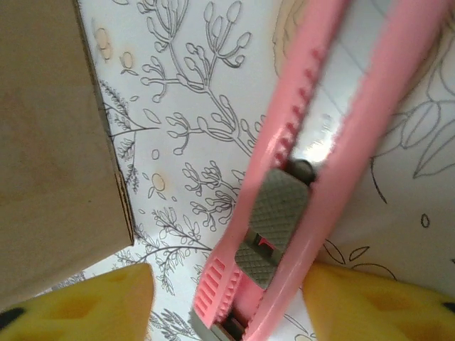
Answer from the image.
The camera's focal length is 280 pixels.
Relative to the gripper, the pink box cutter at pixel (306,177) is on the right.
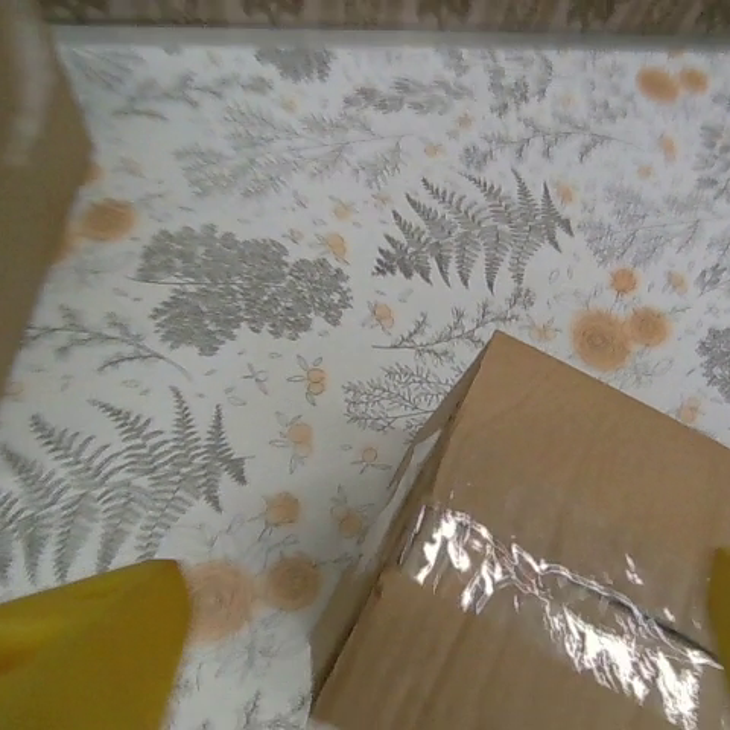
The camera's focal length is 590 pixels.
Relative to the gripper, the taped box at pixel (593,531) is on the right.
